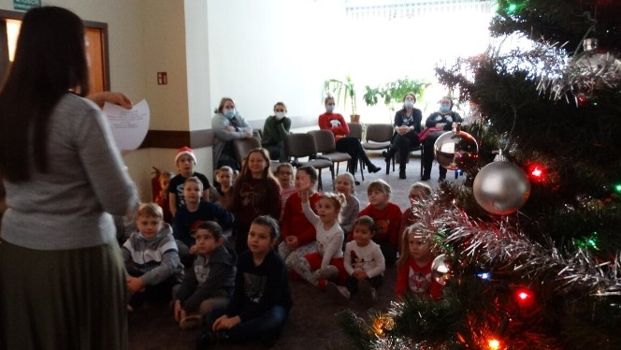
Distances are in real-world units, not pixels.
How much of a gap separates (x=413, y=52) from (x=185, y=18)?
5.29 m

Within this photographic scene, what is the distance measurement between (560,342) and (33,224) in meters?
1.25

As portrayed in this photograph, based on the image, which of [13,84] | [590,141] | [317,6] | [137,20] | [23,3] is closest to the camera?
[590,141]

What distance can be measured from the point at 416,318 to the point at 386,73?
30.0 feet

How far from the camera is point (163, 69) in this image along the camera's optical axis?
5.77 meters

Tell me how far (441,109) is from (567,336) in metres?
6.88

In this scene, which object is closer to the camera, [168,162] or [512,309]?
[512,309]

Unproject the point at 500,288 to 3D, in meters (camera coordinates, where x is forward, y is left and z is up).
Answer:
(1.30, -0.44, -0.26)

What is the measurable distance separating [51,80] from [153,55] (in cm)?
474

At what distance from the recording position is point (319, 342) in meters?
2.83

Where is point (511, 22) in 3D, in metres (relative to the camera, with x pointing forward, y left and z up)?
(1.36, -0.48, 0.37)

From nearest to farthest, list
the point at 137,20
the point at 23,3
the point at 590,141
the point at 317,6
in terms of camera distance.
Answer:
the point at 590,141
the point at 23,3
the point at 137,20
the point at 317,6

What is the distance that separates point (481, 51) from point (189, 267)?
3.03m

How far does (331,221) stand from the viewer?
3.66 meters

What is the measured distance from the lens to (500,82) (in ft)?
3.66

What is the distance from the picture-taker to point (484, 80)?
3.72 feet

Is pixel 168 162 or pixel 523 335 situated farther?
pixel 168 162

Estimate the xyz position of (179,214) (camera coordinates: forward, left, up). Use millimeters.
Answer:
(3902, 928, -280)

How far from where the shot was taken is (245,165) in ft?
13.5

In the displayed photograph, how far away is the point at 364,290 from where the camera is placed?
3270mm

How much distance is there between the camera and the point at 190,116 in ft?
18.9

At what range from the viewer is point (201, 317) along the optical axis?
118 inches

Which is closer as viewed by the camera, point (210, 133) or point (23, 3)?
point (23, 3)
